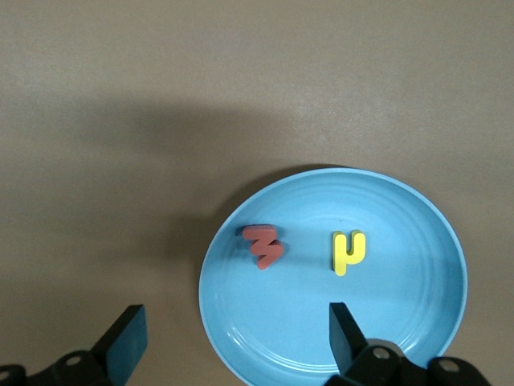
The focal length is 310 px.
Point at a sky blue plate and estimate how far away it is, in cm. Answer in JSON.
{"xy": [385, 322], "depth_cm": 25.0}
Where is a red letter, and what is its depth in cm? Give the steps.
Pixel: (263, 246)
Edge pixels: (255, 225), (273, 262)
Size in the image = sqrt((273 - 255)**2 + (262 - 225)**2) = 41 px
Actual size ~ 3.2 cm
Depth = focal length * actual size / size in the image = 310 * 3.2 / 41 = 24.2 cm
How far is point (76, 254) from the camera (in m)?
0.249
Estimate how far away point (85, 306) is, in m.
0.259
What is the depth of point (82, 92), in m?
0.222
